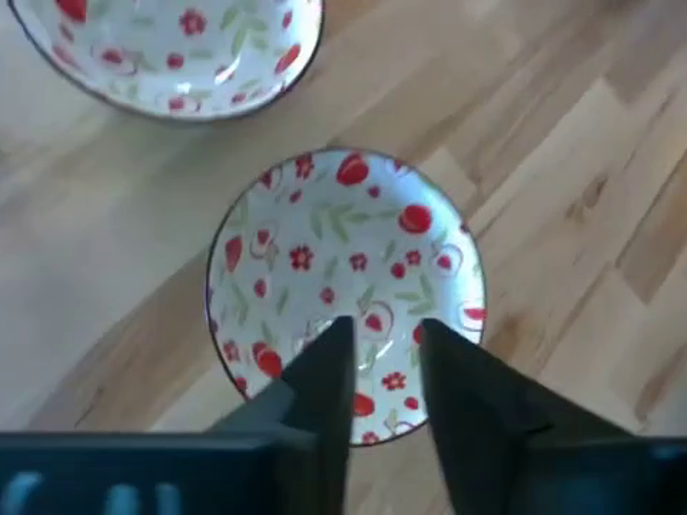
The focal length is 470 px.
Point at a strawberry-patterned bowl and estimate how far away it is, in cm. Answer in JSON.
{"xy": [185, 59], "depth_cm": 22.8}
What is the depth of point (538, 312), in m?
0.285
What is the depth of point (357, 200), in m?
0.214
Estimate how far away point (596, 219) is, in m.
0.312
